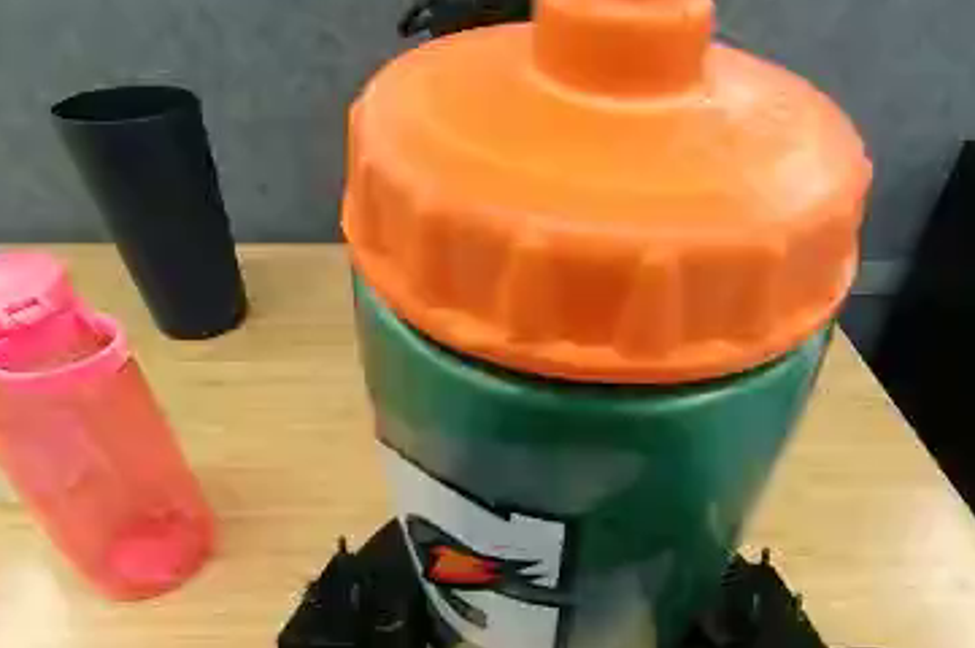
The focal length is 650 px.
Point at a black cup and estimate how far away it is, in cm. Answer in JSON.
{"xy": [139, 139], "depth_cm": 41.2}
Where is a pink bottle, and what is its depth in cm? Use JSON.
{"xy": [60, 406], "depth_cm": 24.3}
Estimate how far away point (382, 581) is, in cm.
14.6
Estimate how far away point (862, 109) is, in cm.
62.2
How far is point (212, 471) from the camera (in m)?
0.408
